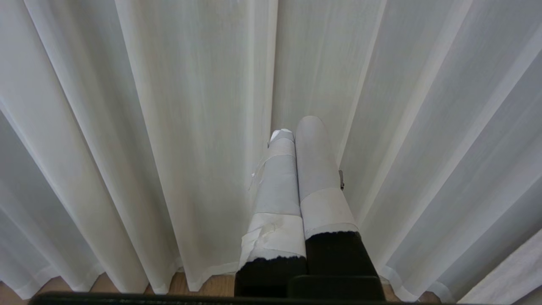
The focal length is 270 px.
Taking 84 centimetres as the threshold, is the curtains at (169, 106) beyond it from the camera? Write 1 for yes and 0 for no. 0
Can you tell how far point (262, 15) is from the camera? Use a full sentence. Point (262, 15) has a depth from the camera of 43.3 centimetres.
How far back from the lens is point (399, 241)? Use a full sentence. Judging by eye, point (399, 241) is 80.3 centimetres from the camera.
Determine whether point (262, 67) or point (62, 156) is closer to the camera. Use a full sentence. Comparing how far point (262, 67) and point (62, 156) are from the camera, the nearer is point (262, 67).
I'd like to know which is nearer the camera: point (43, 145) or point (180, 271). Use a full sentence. From the camera's viewpoint, the closer of point (43, 145) and point (180, 271) is point (43, 145).
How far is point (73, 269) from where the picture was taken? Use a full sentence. The camera's distance to point (73, 269) comes out to 96.0 centimetres.
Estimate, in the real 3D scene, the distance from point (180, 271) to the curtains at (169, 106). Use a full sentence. Taking depth into account, point (180, 271) and the curtains at (169, 106) are 75.8 centimetres apart.
